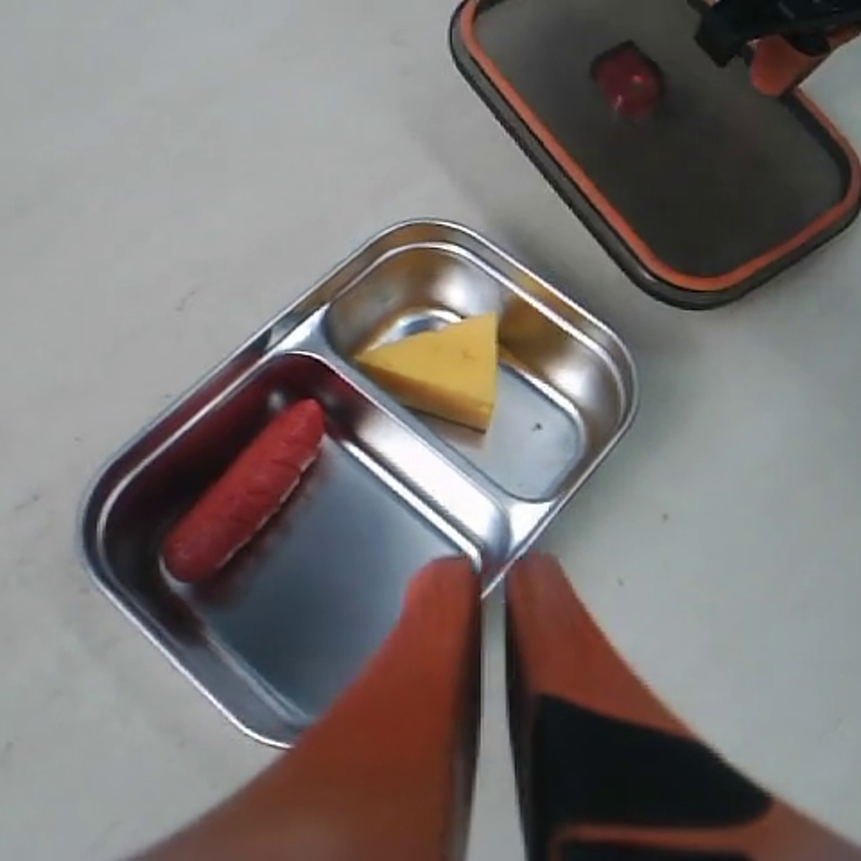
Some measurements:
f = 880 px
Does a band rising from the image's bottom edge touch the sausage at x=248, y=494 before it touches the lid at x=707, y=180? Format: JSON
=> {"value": "yes"}
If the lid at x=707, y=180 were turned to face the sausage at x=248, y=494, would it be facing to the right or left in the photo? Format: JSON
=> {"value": "left"}
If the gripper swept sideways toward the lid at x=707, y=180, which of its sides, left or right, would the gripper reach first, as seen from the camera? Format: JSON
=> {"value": "left"}
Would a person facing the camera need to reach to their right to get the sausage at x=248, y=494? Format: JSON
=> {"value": "yes"}
